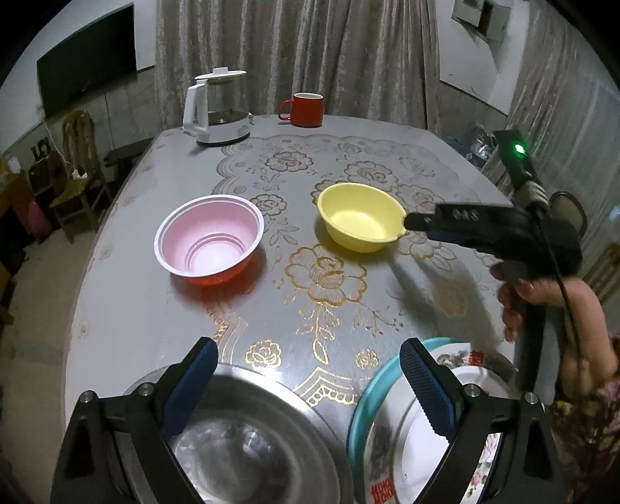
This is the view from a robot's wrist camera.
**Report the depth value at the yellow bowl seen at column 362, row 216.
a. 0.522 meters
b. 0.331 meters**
b. 0.331 meters

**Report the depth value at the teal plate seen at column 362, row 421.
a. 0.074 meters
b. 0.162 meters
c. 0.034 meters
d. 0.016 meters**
b. 0.162 meters

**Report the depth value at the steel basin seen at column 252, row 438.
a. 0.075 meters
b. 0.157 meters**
b. 0.157 meters

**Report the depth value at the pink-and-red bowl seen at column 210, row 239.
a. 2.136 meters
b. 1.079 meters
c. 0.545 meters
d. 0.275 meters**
d. 0.275 meters

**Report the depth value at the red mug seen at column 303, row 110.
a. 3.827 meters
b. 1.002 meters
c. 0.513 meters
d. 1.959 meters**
c. 0.513 meters

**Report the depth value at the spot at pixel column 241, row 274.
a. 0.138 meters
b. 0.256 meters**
b. 0.256 meters

